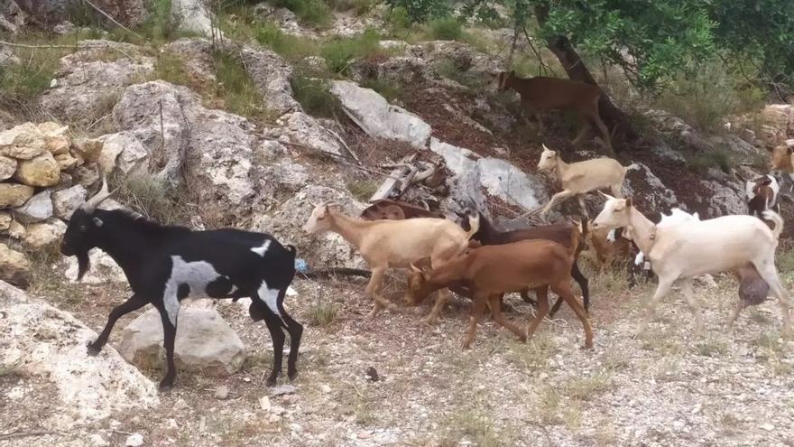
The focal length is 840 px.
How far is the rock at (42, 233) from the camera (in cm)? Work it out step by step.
Endpoints: (22, 239), (65, 229)
Real size ≈ 41.1 cm
Size in the image = √((65 − 22)² + (239 − 229)²) = 44 px
Depth = focal length × real size ÷ size in the image = 840 × 41.1 ÷ 44 = 784.6 cm
